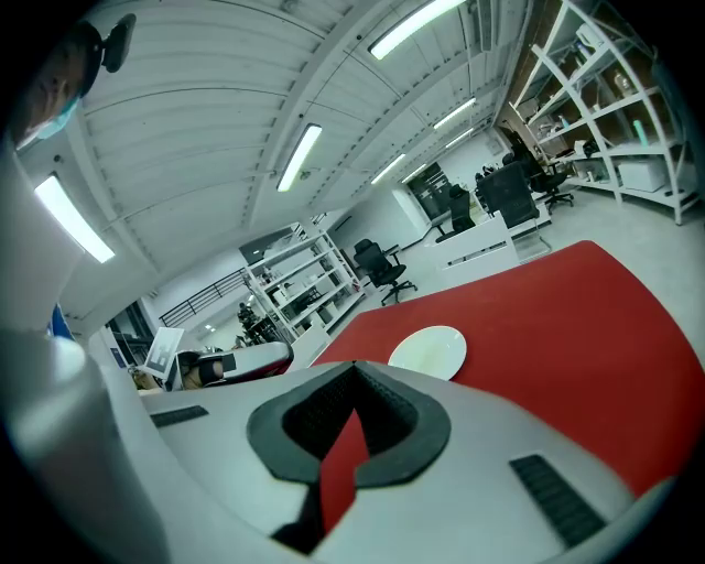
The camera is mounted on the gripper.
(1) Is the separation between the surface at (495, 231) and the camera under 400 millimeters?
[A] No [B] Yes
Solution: A
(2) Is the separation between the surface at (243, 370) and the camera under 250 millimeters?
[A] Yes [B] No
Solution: A
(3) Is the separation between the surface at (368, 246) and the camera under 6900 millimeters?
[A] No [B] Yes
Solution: B
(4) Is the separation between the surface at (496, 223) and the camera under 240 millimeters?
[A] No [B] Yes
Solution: A
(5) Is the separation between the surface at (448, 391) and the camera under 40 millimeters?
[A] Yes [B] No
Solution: B
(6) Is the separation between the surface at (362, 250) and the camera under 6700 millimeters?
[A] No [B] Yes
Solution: B
